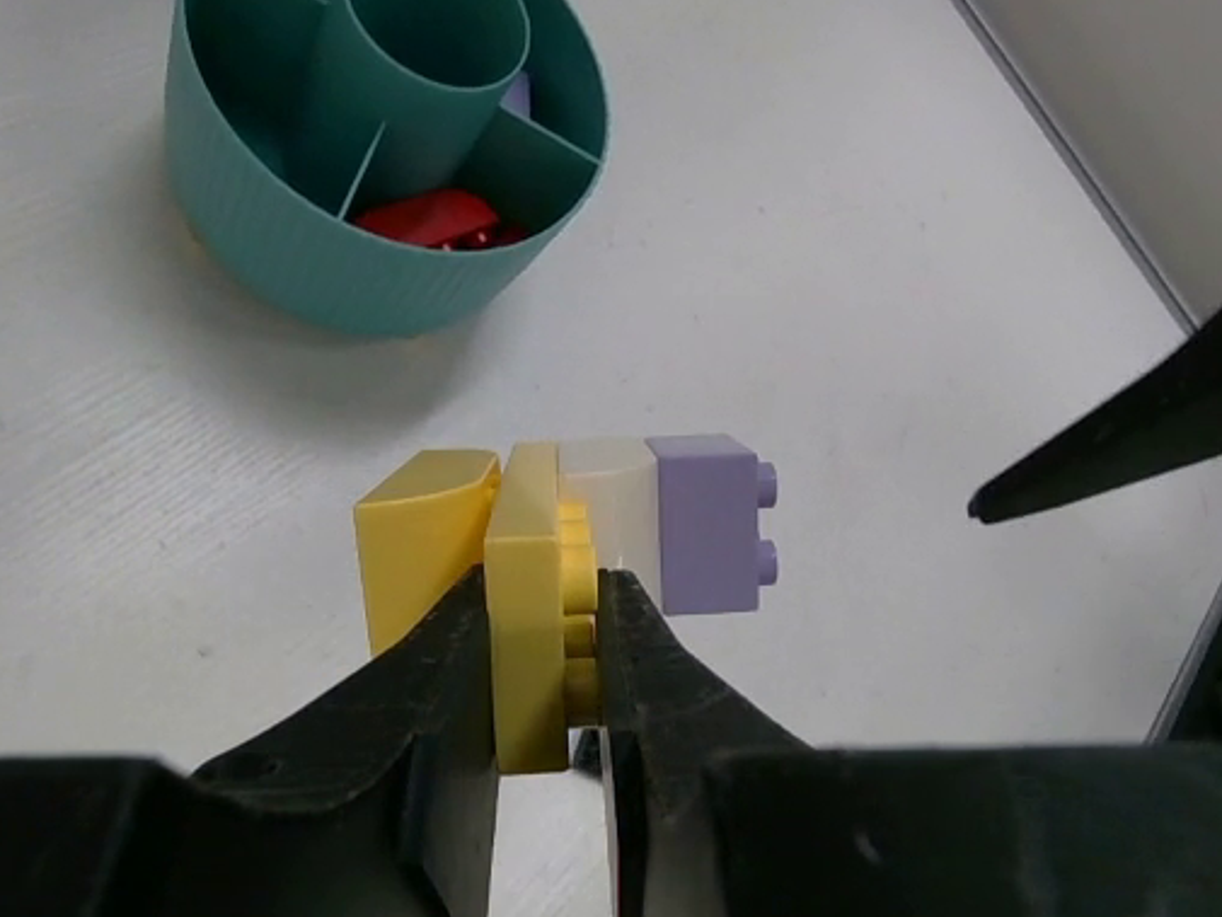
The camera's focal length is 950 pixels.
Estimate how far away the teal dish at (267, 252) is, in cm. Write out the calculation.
Physical size ≈ 15.4 cm
Edges: (165, 112), (608, 112)
Size in the image = 608 − 165 = 443 px
Depth = focal length × physical size / size in the image = 950 × 15.4 / 443 = 33.0 cm
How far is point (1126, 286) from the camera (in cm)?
66.0
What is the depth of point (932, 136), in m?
0.600
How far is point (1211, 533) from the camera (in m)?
0.626
